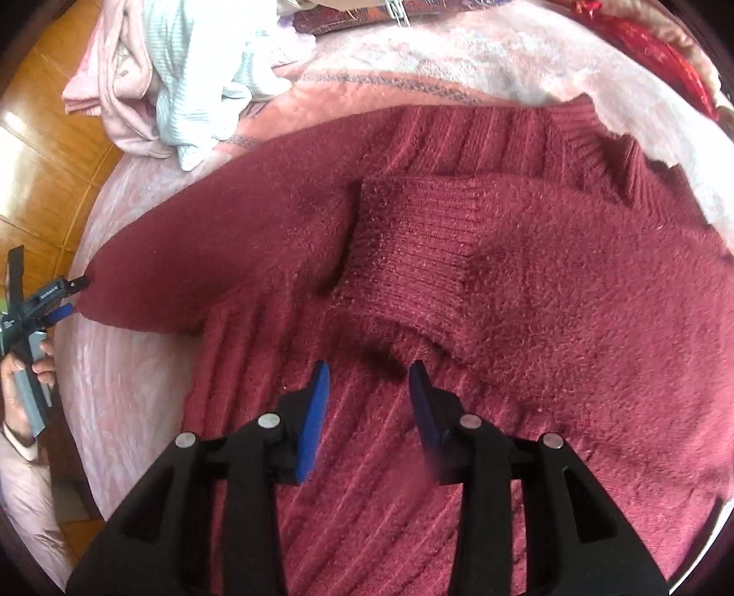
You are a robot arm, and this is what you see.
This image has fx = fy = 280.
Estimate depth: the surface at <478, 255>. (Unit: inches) Around 5.2 in.
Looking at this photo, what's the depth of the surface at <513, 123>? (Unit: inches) It's about 5.6 in away.
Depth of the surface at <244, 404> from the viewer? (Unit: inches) 5.6 in, roughly.
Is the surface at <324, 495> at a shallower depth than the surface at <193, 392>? yes
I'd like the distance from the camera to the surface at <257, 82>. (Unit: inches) Depth: 8.1 in.
